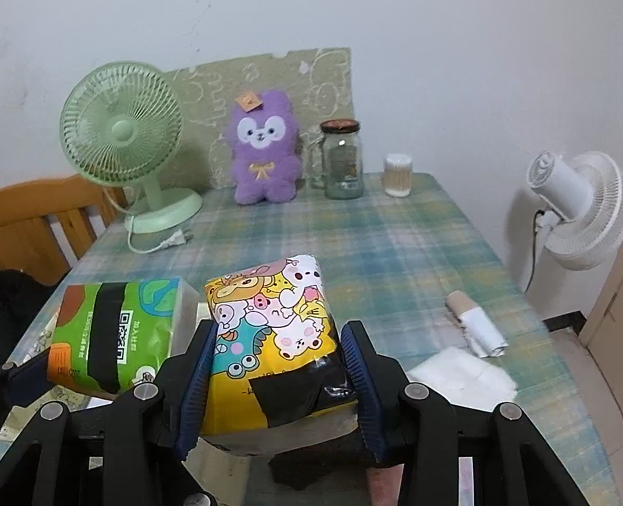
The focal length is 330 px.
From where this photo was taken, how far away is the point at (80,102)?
About 36.8 cm
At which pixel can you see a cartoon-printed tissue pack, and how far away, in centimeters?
(273,332), 10.6 cm
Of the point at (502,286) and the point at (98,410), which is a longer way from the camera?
The point at (502,286)
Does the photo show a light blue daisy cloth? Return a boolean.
False
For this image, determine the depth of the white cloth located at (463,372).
About 24.6 cm
